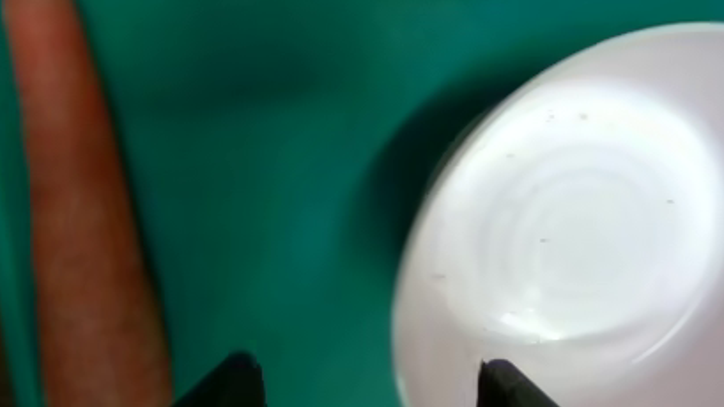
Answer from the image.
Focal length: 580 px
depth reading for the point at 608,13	14.9cm
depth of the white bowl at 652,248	16.5cm
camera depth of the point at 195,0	14.1cm
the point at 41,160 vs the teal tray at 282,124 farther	The teal tray at 282,124
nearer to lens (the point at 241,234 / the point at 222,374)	The point at 222,374
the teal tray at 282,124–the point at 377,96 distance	2.6cm
